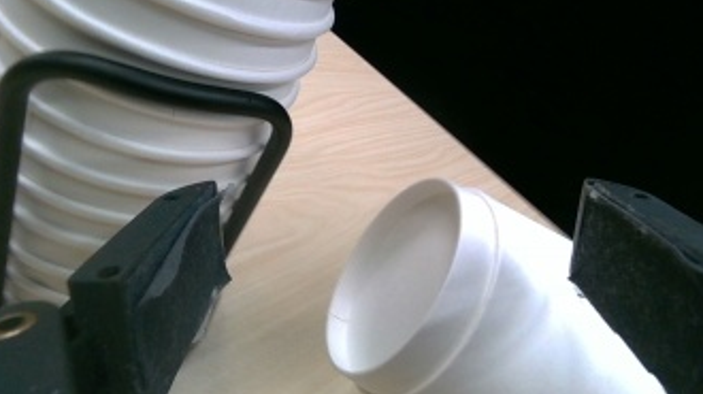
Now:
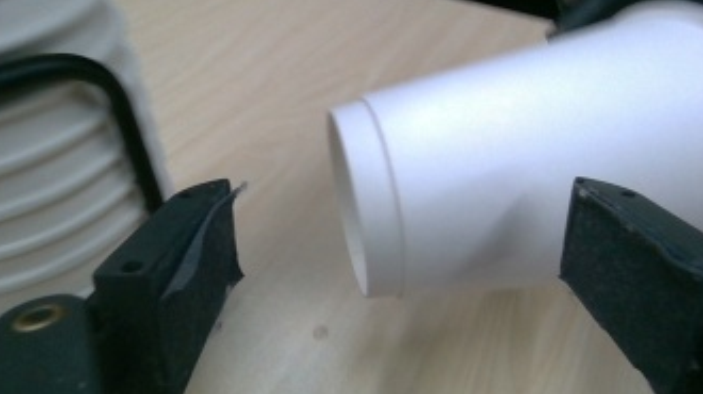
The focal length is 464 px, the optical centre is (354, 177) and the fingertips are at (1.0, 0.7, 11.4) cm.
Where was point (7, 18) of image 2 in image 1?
[255, 59]
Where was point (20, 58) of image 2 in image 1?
[245, 90]
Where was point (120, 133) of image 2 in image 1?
[254, 167]
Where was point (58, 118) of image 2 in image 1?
[227, 139]
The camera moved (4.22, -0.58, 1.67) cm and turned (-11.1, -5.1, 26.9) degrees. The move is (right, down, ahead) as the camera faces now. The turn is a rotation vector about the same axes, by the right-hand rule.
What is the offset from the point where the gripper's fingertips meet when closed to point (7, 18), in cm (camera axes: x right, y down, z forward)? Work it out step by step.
In image 1: (255, 59)
Lens distortion: small
Without the rotation = (255, 59) rotated by (11.1, 5.1, -26.9) degrees = (226, 16)
Shift in x = 226 - 7 = 219 px
Pixels from centre = 226 - 354 = -128 px
Depth = (focal length * move right - pixels from centre * move ahead) / shift = (464 * 4.22 - (-128) * 1.67) / 219 = (1958.08 - (-213.76)) / 219 = 2171.84 / 219 = 9.9 cm
Right of the camera = (x - centre x) * depth / focal length = (7 - 354) * 9.9 / 464 = -7.4 cm
Down from the camera = (y - centre y) * depth / focal length = (18 - 177) * 9.9 / 464 = -3.4 cm
Offset = (right, down, depth) - fingertips = (-7.4, -3.4, 9.9) - (1.0, 0.7, 11.4) = (-8.4, -4.1, -1.5) cm
Between the fingers? no
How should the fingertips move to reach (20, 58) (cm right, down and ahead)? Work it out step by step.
In image 1: (245, 90)
Lens distortion: small
Without the rotation = (245, 90) rotated by (11.1, 5.1, -26.9) degrees = (234, 51)
Shift in x = 234 - 20 = 214 px
Pixels from centre = 234 - 354 = -120 px
Depth = (focal length * move right - pixels from centre * move ahead) / shift = (464 * 4.22 - (-120) * 1.67) / 214 = (1958.08 - (-200.4)) / 214 = 2158.48 / 214 = 10.1 cm
Right of the camera = (x - centre x) * depth / focal length = (20 - 354) * 10.1 / 464 = -7.3 cm
Down from the camera = (y - centre y) * depth / focal length = (58 - 177) * 10.1 / 464 = -2.6 cm
Offset = (right, down, depth) - fingertips = (-7.3, -2.6, 10.1) - (1.0, 0.7, 11.4) = (-8.3, -3.3, -1.3) cm
Between the fingers? no
